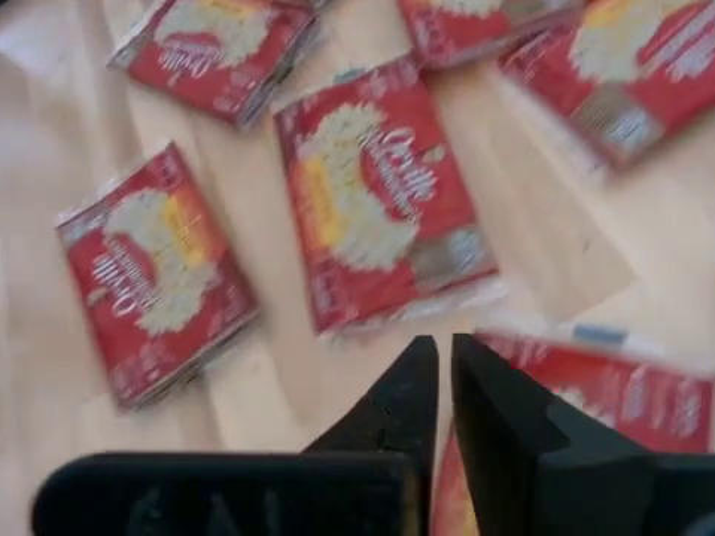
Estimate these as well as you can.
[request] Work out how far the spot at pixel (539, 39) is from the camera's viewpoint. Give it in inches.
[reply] 10.7 in
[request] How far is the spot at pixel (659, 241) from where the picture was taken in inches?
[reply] 8.9 in
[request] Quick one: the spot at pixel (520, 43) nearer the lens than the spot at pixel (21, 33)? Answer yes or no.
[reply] yes
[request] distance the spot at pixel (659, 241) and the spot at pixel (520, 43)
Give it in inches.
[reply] 5.6 in
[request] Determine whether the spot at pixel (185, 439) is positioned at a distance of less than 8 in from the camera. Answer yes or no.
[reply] no
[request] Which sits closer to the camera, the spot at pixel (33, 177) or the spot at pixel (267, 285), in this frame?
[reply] the spot at pixel (267, 285)
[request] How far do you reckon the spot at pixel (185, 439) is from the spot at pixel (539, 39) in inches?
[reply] 12.2 in
